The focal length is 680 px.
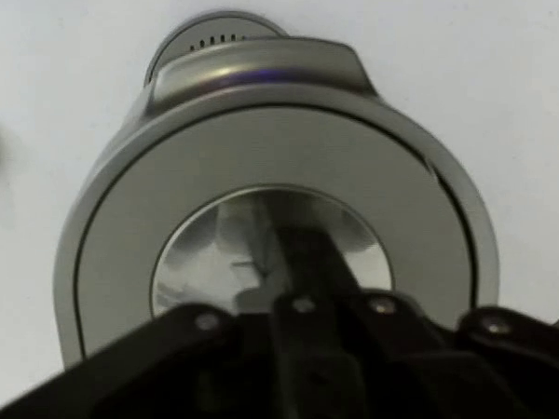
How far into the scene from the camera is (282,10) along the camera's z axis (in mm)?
445

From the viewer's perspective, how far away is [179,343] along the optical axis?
0.11 m

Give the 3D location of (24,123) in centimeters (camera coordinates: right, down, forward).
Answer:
(-17.5, -6.0, 45.2)

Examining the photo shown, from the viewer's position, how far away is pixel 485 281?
0.608ft

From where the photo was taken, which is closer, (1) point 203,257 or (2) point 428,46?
(1) point 203,257

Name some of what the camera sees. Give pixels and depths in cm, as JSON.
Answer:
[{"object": "shiny disc", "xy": [199, 254], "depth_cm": 17.6}]

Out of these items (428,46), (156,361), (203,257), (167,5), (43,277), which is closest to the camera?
(156,361)

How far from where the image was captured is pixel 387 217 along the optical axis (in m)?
0.18

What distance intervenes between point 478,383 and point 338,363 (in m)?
0.02

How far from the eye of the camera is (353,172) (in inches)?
6.74

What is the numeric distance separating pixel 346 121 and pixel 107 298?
0.08 metres

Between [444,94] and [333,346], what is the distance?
0.39m

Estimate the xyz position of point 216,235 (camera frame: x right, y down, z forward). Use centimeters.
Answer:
(-1.6, 0.7, 17.5)

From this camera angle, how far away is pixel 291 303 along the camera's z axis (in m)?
0.13

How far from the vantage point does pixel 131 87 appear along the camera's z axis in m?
0.45

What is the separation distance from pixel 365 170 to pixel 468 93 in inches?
13.03

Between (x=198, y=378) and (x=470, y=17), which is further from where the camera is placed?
(x=470, y=17)

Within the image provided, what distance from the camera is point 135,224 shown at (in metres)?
0.17
